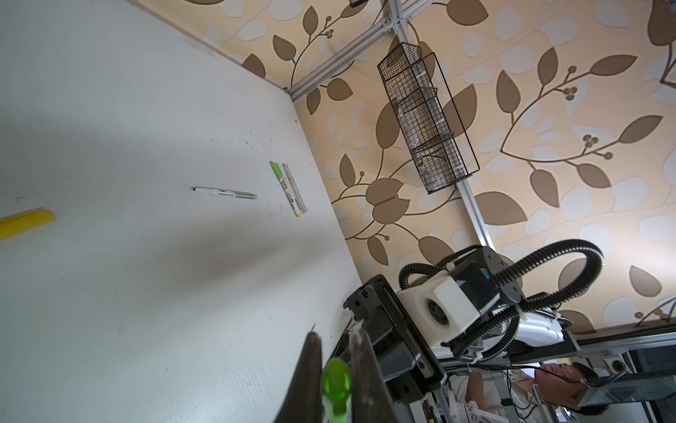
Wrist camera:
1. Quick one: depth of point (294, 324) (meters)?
~0.46 meters
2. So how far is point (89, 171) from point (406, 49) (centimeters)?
~76 centimeters
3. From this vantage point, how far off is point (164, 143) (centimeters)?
~36 centimeters
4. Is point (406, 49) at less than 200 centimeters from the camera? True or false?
true
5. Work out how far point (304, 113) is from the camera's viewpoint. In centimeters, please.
~90 centimeters
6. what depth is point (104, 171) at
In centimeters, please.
~28 centimeters
